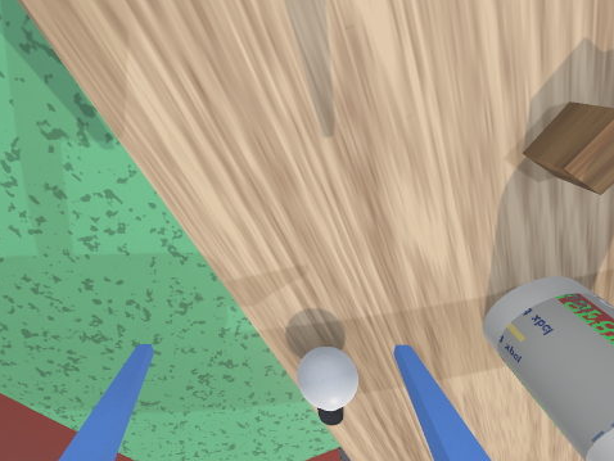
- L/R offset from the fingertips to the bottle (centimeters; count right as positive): +13.5
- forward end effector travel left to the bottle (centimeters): 0.8
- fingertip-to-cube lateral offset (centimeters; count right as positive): +11.5
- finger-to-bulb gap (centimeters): 7.7
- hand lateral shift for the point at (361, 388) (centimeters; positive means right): +6.4
